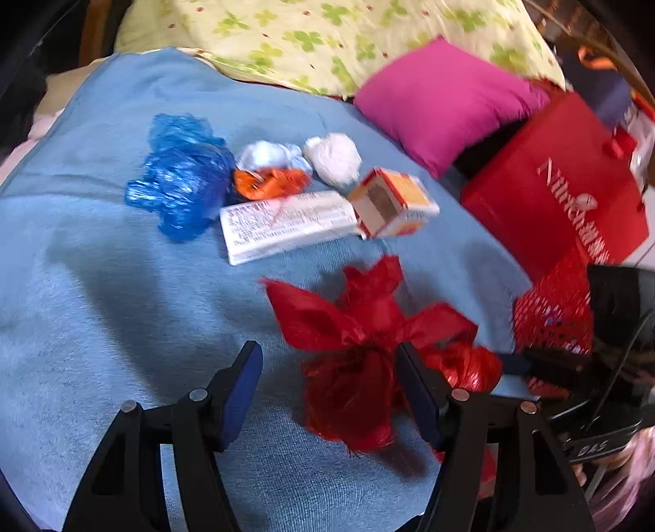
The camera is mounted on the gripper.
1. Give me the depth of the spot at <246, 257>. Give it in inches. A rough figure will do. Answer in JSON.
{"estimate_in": 6}
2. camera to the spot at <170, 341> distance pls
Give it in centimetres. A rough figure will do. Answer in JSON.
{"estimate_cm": 12}
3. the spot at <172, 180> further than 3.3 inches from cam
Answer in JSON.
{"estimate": true}
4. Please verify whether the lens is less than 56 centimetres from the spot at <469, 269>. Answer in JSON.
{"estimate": true}
